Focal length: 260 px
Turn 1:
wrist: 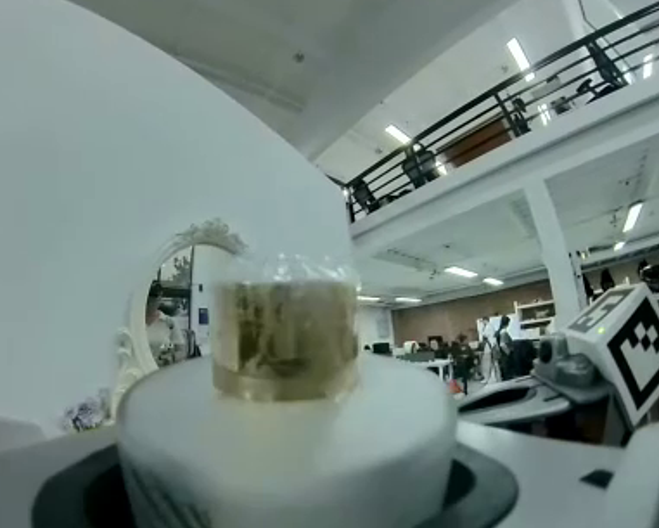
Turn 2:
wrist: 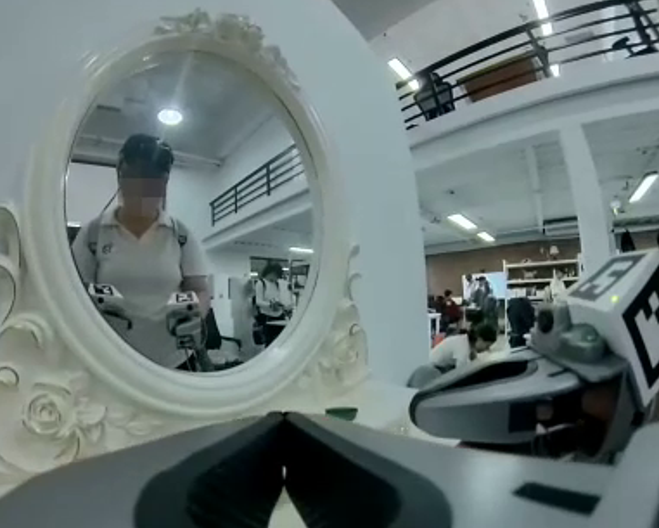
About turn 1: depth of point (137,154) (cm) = 82.1
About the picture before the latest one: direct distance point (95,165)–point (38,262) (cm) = 41.4
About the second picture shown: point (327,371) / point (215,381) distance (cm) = 23.4
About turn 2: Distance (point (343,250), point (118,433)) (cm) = 49.2
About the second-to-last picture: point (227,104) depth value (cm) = 121.6
